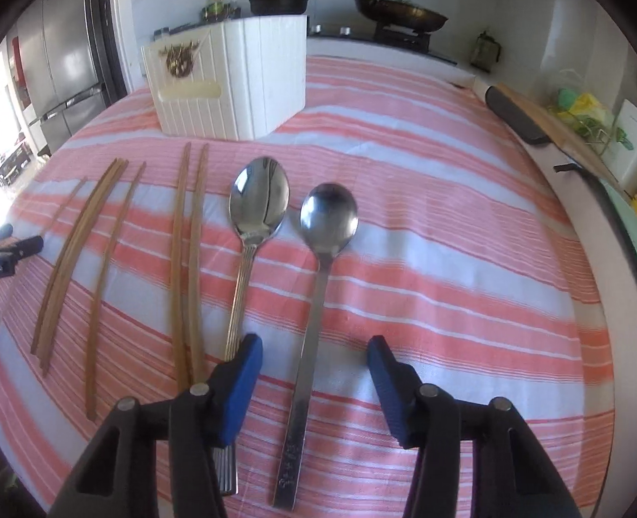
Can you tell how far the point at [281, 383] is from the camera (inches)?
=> Looks like 4.3 inches.
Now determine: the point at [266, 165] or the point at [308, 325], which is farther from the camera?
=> The point at [266, 165] is further away.
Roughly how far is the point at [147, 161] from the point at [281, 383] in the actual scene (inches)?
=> I get 10.0 inches.
